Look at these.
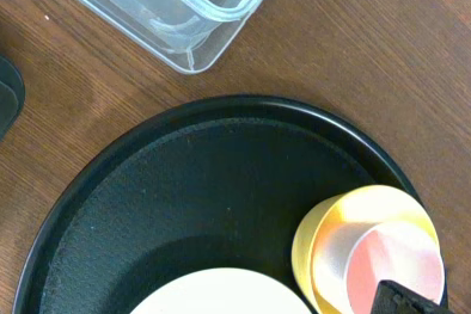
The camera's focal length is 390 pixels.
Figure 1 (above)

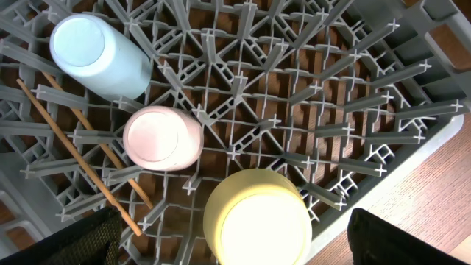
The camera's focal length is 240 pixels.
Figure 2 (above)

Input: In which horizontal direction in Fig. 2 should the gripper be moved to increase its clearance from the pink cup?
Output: right
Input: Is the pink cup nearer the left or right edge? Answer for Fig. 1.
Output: right
